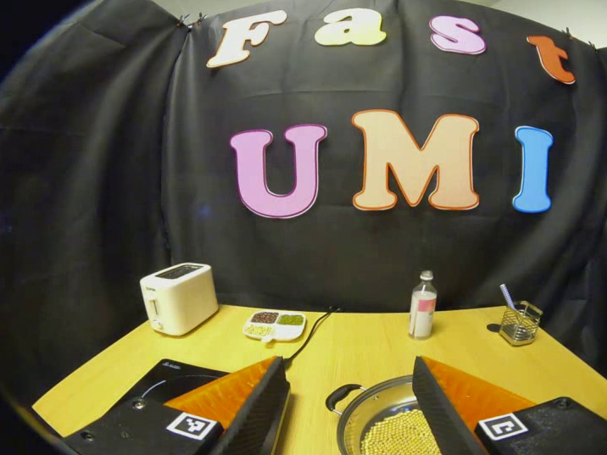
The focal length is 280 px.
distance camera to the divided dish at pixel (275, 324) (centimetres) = 64.1
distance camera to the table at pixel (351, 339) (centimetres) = 58.4
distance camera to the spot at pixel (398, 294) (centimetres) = 71.5
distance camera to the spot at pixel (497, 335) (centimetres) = 49.5
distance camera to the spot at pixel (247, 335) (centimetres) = 59.6
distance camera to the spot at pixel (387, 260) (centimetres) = 71.0
